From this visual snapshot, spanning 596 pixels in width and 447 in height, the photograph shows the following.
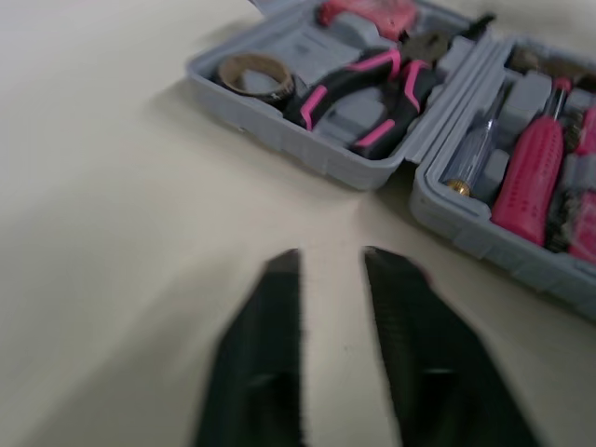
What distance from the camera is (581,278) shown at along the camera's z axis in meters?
0.128

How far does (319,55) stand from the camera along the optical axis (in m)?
0.214

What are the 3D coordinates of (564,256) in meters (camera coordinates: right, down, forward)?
(0.097, 0.012, 0.134)

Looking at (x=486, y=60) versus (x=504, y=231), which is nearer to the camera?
(x=504, y=231)

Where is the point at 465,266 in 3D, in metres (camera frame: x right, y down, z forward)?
(0.067, 0.017, 0.151)

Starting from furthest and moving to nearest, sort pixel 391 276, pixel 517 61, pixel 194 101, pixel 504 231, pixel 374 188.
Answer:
pixel 517 61 > pixel 194 101 > pixel 374 188 > pixel 504 231 > pixel 391 276

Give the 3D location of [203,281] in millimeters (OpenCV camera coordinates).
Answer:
(-36, 21, 133)

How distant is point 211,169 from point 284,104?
49mm

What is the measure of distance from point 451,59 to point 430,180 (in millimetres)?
115

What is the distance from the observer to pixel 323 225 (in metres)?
0.154

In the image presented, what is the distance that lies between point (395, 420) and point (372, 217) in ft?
0.329

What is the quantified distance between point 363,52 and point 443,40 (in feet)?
0.200

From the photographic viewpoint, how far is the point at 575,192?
0.164 m

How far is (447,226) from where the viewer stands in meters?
0.147

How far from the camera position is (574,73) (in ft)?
0.752

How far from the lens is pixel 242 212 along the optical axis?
0.505ft

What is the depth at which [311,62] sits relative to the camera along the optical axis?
20.7 centimetres

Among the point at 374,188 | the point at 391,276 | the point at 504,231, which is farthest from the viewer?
the point at 374,188

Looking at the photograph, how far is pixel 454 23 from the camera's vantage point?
0.257m

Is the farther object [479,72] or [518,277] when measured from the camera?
[479,72]

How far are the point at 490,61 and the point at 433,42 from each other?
3.7cm

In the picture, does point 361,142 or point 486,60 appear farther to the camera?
point 486,60

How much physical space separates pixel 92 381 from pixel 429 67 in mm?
221
